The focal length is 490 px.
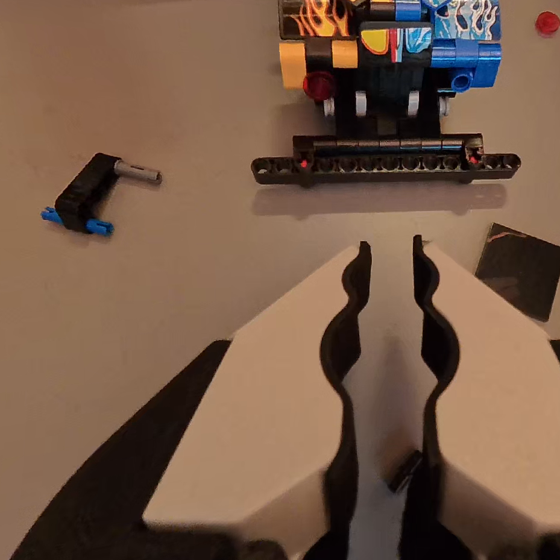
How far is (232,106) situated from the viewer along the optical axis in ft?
0.72

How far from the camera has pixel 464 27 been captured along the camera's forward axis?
15.3cm

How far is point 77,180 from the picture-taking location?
0.20 metres

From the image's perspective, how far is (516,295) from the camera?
173 millimetres

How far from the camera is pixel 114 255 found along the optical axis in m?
0.20

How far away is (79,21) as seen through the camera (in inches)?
9.50

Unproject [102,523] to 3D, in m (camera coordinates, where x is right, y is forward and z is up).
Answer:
(-0.022, 0.069, -0.032)

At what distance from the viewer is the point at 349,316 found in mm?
101

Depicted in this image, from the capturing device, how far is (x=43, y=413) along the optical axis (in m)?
0.19

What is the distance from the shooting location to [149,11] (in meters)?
0.24
